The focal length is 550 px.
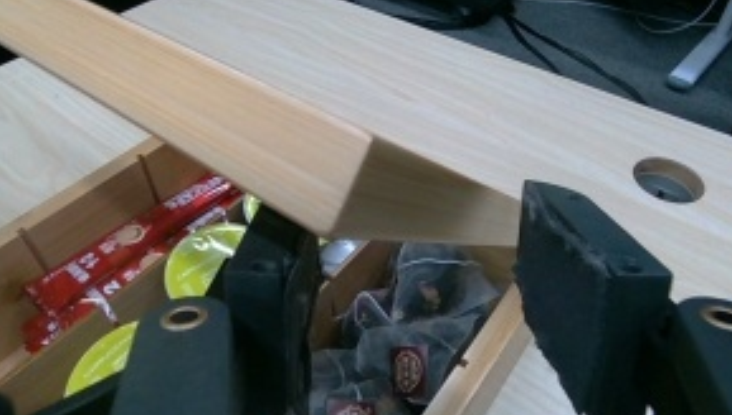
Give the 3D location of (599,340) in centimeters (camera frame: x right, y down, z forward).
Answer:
(3.0, 1.7, 7.1)

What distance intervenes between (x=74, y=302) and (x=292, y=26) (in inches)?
15.09

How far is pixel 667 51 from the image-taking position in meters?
1.70

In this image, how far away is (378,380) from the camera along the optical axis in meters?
0.23

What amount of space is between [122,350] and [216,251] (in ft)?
0.20

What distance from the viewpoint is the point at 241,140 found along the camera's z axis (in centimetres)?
6.8

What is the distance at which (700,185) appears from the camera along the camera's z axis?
1.322 feet

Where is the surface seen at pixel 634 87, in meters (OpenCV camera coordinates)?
(0.773, -0.347, 1.559)

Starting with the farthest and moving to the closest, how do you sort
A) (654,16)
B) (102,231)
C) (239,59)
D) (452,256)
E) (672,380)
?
(654,16) > (239,59) > (102,231) > (452,256) > (672,380)

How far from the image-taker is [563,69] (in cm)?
162.7

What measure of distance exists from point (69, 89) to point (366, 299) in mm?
379

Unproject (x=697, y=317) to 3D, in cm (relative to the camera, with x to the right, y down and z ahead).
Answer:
(3.9, 1.3, 6.4)

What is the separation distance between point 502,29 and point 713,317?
6.164 ft

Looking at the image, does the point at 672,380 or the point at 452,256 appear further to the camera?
the point at 452,256

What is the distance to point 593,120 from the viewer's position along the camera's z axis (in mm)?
454

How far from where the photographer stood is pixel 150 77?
7.7cm

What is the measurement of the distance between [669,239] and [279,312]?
1.187ft

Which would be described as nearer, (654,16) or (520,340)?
(520,340)

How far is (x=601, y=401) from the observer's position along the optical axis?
7.3cm

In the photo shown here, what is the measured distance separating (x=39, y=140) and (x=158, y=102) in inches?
17.01

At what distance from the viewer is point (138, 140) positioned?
437 mm

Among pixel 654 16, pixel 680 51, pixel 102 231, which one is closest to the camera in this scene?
pixel 102 231

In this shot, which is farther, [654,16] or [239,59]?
[654,16]
